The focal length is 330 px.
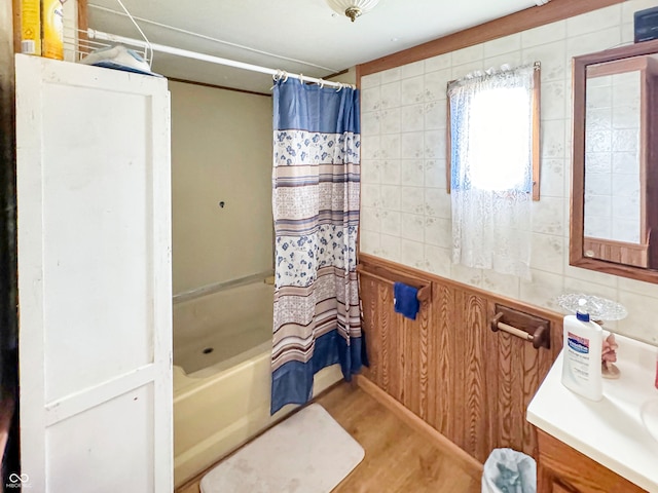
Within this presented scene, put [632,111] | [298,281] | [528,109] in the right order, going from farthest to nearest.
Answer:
[298,281]
[528,109]
[632,111]

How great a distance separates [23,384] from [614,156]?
6.64 feet

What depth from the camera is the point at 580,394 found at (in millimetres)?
1061

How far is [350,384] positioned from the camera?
2482 mm

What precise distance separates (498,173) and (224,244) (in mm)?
2216

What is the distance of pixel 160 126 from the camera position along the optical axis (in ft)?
3.53

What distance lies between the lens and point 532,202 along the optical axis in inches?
57.1

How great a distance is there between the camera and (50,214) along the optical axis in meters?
0.91

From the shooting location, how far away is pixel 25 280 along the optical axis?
0.88m

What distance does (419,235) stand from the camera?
1.94m

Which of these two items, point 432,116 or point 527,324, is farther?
point 432,116

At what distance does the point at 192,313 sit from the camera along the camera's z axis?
8.77ft

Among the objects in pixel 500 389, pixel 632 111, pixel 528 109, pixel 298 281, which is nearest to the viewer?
pixel 632 111

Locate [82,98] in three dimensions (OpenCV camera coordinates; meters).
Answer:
(-0.69, -0.42, 0.93)

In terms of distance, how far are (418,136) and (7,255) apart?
185cm

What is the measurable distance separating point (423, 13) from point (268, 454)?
7.72 feet

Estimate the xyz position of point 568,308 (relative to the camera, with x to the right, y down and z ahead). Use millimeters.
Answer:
(899, 234, 1250)

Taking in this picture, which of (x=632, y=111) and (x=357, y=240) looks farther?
(x=357, y=240)

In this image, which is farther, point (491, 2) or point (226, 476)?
point (226, 476)

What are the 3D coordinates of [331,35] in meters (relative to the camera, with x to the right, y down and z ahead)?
(0.01, -1.05, 1.65)

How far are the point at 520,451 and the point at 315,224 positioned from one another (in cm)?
159

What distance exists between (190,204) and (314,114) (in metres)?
1.30

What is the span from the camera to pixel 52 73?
0.88 m
